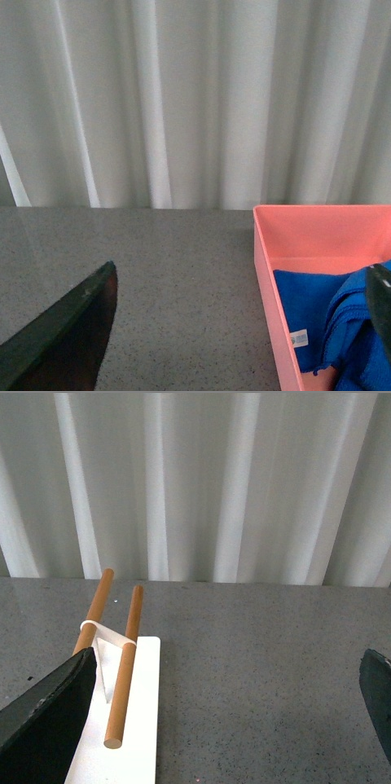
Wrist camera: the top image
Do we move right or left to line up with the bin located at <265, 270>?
Right.

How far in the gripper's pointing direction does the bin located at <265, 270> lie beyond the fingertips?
24.1 cm.

